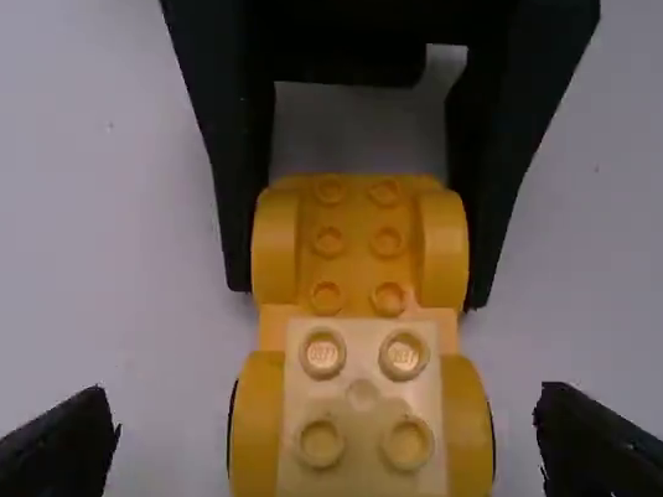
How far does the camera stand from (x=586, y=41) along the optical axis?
107 millimetres

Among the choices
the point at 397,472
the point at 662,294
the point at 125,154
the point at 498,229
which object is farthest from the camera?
the point at 125,154

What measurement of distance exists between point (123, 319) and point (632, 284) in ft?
0.515

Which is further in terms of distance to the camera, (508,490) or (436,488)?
(508,490)

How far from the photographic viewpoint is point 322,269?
131mm

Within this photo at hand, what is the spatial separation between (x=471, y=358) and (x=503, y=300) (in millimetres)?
21

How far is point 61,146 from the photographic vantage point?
0.570 feet

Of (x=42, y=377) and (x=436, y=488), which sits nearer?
(x=436, y=488)

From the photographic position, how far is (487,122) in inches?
4.70

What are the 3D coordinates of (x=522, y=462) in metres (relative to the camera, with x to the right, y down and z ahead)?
(0.050, 0.057, 0.129)

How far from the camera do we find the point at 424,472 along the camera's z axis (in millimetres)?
97

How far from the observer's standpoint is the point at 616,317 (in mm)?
146

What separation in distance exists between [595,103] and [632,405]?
0.361 feet

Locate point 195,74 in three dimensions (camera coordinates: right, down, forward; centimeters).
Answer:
(-3.2, -4.1, 11.2)

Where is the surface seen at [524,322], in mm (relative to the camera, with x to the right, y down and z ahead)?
(58, 22, 145)

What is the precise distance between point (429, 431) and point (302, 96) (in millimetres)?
132

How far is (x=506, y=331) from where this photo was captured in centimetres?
14.4

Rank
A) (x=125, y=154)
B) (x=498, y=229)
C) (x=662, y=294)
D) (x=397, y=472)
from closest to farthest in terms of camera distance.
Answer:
(x=397, y=472) → (x=498, y=229) → (x=662, y=294) → (x=125, y=154)

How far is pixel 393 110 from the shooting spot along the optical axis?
18.0 cm

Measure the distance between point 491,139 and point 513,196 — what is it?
0.052ft

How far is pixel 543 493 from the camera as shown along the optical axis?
4.96 inches

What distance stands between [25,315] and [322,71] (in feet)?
0.396

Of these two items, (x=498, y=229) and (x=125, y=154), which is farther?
(x=125, y=154)
